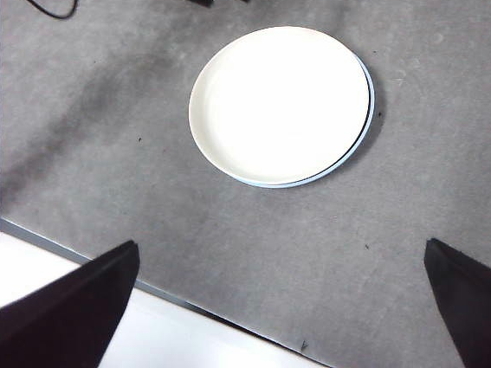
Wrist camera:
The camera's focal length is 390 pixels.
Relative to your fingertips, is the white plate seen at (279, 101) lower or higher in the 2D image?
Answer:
The white plate seen at (279, 101) is higher in the 2D image.
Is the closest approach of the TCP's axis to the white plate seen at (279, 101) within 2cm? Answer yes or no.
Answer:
no
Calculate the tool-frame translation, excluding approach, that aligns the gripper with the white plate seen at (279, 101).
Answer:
Move the gripper 0.3cm to the left and 3.2cm down.
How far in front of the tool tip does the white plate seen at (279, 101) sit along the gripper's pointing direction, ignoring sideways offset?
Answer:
That'd be 35.3cm.
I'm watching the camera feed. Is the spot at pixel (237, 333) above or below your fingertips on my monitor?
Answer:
In the picture, the spot at pixel (237, 333) is below the fingertips.
